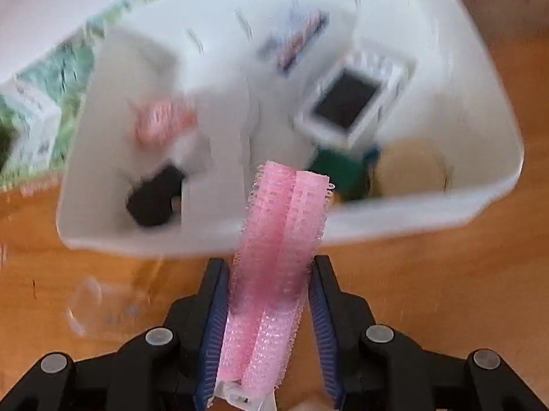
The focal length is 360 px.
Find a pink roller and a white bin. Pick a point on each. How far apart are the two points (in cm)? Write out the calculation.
Pink roller: at (285, 219), depth ≈ 11.2 cm
White bin: at (188, 41), depth ≈ 36.9 cm
Difference in the image plane ≈ 18.7 cm
Depth difference = 36.9 - 11.2 = 25.7 cm
Distance = √(difference in the image plane² + depth difference²) = √(18.7² + 25.7²) = 31.8 cm
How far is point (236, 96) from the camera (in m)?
0.30
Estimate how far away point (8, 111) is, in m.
0.46
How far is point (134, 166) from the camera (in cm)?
33.5
